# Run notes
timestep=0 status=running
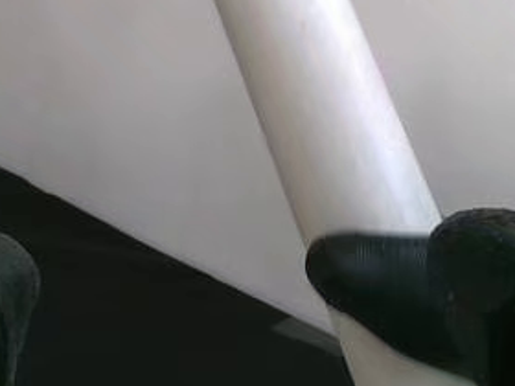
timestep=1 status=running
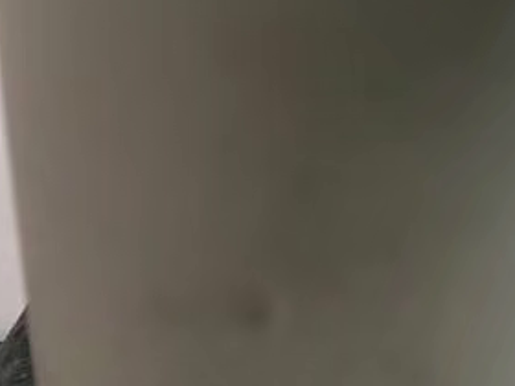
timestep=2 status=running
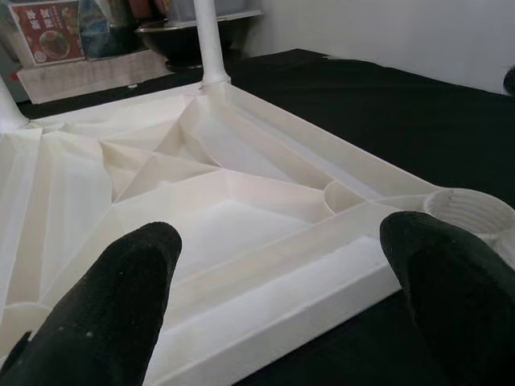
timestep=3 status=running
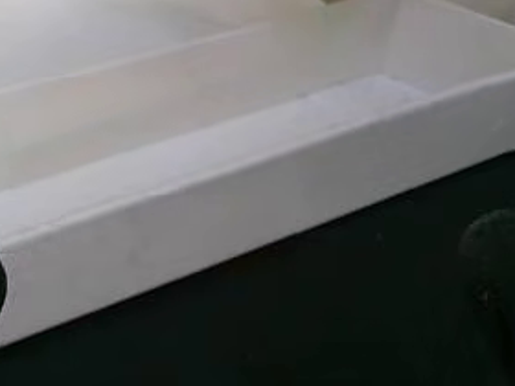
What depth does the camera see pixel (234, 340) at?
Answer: Maybe 0.181 metres.
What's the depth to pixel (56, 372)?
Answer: Roughly 0.168 metres from the viewpoint.
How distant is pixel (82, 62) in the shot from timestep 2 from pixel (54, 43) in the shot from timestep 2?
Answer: Around 0.090 metres, point to point.
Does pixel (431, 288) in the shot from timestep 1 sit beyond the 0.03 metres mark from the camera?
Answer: Yep
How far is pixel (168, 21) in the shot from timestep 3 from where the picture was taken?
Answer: Roughly 0.264 metres.
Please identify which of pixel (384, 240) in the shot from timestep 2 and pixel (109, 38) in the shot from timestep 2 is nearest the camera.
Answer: I'd say pixel (384, 240) in the shot from timestep 2.
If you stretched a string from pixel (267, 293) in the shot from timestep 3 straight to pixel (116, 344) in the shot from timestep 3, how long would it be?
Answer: They're about 0.040 metres apart.
